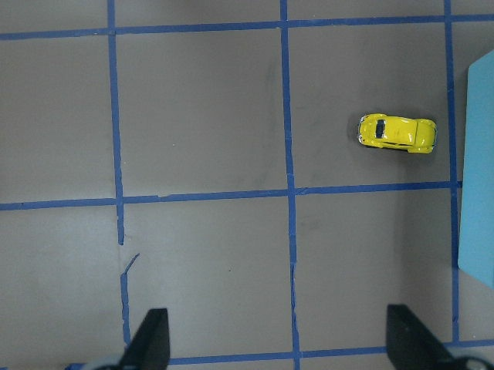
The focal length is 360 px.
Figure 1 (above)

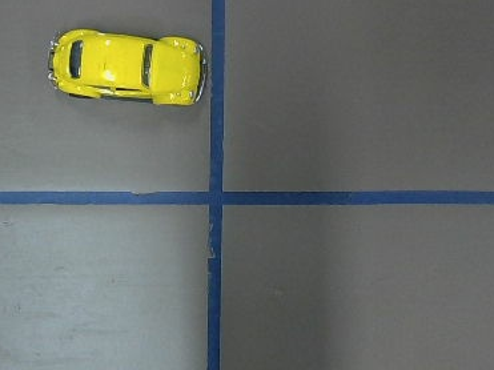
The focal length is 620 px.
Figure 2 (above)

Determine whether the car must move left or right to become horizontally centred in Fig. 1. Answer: Left.
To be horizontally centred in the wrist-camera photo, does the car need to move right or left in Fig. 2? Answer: Right.
